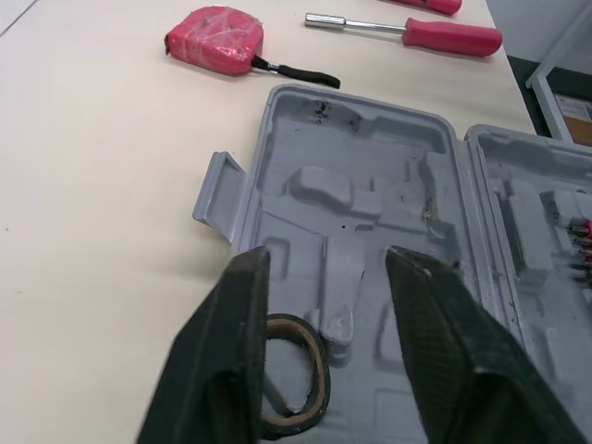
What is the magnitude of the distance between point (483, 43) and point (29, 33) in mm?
366

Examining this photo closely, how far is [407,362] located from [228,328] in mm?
44

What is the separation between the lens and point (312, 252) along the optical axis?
18.3 centimetres

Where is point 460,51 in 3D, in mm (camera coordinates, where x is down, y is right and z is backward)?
(-155, 145, -324)

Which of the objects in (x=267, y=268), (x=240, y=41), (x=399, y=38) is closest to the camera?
(x=267, y=268)

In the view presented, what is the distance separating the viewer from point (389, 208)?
0.675 feet

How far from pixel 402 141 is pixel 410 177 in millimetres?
32

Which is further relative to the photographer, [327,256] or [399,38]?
[399,38]

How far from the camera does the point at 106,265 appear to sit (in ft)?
0.577

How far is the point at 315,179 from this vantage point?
0.631 ft

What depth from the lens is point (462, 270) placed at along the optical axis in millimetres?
178

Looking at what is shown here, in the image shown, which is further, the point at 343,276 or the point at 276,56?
the point at 276,56

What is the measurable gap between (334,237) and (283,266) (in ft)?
0.095

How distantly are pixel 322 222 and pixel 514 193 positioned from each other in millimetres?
118

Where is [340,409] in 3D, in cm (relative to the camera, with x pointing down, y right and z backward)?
(7.7, 1.7, -14.8)

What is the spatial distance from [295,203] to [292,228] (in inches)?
0.60

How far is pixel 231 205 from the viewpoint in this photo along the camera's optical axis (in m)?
0.168

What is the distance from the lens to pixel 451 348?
6.2 cm

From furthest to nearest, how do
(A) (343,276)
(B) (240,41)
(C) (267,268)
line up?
(B) (240,41), (A) (343,276), (C) (267,268)

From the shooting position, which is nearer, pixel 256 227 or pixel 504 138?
pixel 256 227

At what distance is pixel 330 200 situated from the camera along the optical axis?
0.192 m

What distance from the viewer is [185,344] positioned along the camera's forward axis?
63mm

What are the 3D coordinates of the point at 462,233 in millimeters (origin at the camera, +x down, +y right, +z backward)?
(5, 85, -190)
